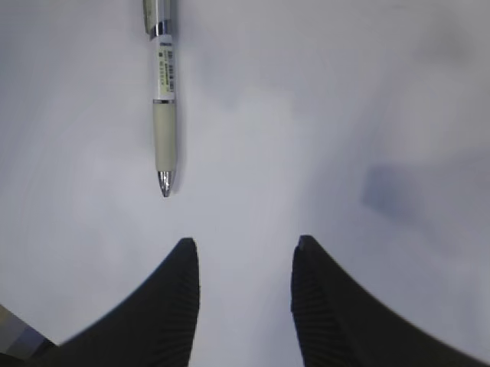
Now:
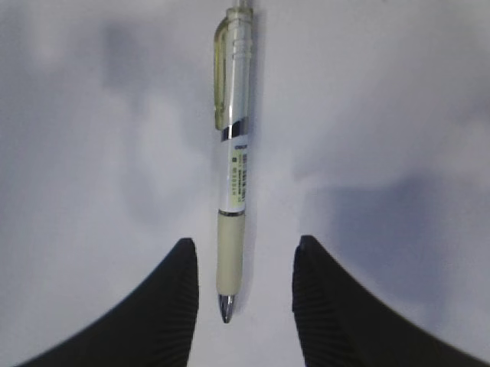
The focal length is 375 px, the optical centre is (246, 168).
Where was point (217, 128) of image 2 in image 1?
[146, 32]
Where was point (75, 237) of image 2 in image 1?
[41, 137]
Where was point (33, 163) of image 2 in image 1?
[3, 75]
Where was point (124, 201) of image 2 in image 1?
[79, 102]
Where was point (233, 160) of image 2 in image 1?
[160, 55]
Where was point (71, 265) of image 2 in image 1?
[40, 163]
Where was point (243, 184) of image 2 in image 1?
[171, 77]
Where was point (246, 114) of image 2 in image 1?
[168, 17]
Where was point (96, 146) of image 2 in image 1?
[52, 56]
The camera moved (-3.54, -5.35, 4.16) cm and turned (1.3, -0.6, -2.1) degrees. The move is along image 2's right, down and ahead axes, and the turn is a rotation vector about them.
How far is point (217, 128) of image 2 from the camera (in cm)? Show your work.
In image 1: (146, 32)
Lens distortion: small
With the camera's turn undone = (146, 32) rotated by (-1.3, 0.6, 2.1) degrees = (156, 38)
Disparity in y = 38 - 128 = -90 px
Pixels from centre = 38 - 168 = -130 px
Depth = (focal length * move down - pixels from centre * move ahead) / disparity = (375 * (-5.35) - (-130) * 4.16) / (-90) = (-2006.25 - (-540.8)) / (-90) = -1465.45 / (-90) = 16.3 cm
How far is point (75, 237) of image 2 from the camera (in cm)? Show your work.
In image 1: (41, 137)
Lens distortion: small
With the camera's turn undone = (41, 137) rotated by (-1.3, 0.6, 2.1) degrees = (48, 138)
Disparity in y = 138 - 237 = -99 px
Pixels from centre = 138 - 168 = -30 px
Depth = (focal length * move down - pixels from centre * move ahead) / disparity = (375 * (-5.35) - (-30) * 4.16) / (-99) = (-2006.25 - (-124.8)) / (-99) = -1881.45 / (-99) = 19.0 cm
